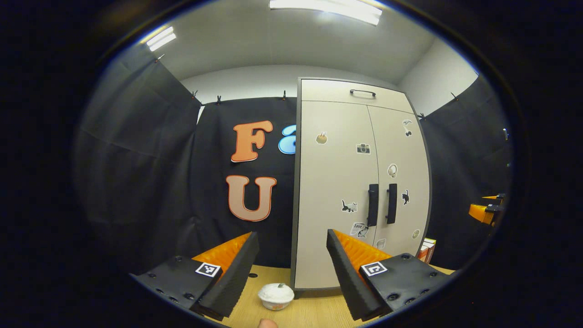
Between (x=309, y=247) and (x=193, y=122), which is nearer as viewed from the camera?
(x=309, y=247)

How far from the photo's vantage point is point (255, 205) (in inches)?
33.60

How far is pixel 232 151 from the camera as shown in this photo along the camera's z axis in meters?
0.918

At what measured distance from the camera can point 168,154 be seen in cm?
65.3

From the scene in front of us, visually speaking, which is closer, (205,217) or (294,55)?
(205,217)

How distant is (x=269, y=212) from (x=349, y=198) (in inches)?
22.73

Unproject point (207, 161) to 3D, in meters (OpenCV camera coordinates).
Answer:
(-0.569, -0.033, 0.884)

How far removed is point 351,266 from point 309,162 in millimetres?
375

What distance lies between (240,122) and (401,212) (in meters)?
1.095

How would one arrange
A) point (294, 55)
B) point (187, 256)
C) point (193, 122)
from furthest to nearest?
1. point (294, 55)
2. point (193, 122)
3. point (187, 256)

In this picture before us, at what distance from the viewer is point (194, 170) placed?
2.788ft

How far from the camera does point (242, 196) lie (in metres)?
0.862

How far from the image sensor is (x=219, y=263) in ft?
0.244

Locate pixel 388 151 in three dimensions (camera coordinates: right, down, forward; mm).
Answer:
(342, -56, 420)

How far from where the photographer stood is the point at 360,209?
393mm

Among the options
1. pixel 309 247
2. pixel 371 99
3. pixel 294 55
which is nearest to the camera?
pixel 309 247

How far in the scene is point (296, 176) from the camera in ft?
1.398

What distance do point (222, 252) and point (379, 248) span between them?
515mm

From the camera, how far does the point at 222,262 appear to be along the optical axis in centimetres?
7.7

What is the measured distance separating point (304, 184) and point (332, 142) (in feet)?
0.572

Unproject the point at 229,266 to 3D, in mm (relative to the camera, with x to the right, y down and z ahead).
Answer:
(-43, 81, 73)

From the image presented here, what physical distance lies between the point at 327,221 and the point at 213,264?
378 millimetres
